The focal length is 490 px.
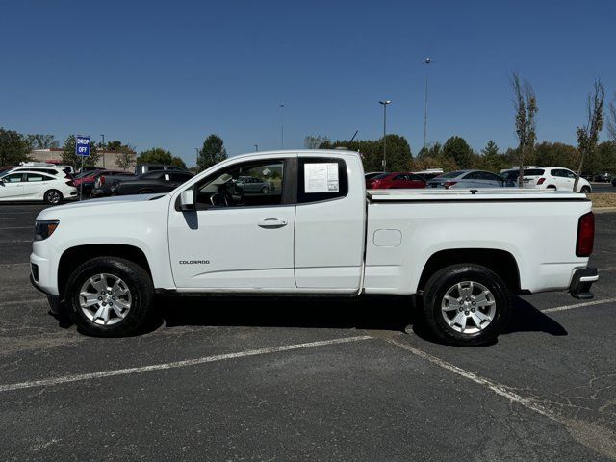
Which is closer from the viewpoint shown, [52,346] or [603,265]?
[52,346]

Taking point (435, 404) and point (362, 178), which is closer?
point (435, 404)

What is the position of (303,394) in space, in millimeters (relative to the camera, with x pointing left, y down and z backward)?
(32, 1224, -3709)

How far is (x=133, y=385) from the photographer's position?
3830mm

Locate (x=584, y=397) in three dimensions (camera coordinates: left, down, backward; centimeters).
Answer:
(-206, 124, -368)

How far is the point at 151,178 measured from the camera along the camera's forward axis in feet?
61.8

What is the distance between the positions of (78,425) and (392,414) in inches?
81.9

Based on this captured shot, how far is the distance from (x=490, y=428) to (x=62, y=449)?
2.66m

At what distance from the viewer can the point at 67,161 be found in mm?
72375

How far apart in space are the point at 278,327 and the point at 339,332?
0.66 metres

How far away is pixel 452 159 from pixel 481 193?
225ft

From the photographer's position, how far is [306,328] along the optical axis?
5281mm

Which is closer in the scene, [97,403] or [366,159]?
[97,403]

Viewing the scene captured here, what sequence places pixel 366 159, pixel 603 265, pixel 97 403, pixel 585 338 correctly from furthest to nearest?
pixel 366 159
pixel 603 265
pixel 585 338
pixel 97 403

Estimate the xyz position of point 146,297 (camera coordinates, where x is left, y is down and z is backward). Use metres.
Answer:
(1.56, 0.65, -4.78)

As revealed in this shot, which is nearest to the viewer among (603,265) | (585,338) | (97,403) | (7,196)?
(97,403)

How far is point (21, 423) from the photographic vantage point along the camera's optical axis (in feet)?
10.6

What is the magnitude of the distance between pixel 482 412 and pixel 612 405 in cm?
98

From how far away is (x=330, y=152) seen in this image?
4.90 meters

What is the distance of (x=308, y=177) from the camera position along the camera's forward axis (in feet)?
15.7

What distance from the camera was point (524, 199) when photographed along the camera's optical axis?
4605 millimetres

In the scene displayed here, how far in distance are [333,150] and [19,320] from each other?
3886 millimetres

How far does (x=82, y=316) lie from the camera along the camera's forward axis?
481cm
